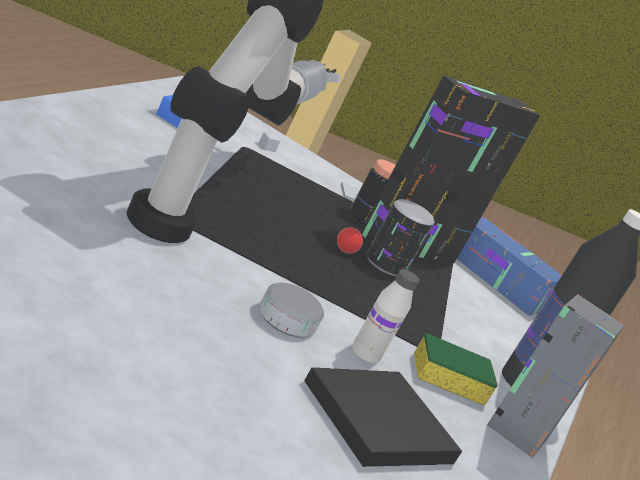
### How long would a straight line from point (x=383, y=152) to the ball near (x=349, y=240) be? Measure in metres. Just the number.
3.49

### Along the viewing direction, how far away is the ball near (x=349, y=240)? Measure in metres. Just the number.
1.60

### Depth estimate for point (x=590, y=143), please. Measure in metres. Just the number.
5.12

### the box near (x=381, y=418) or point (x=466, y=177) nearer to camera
box near (x=381, y=418)

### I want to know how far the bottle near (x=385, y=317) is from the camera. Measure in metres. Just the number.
1.32

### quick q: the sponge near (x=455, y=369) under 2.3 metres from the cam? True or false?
True

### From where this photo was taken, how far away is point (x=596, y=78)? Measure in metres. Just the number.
4.96

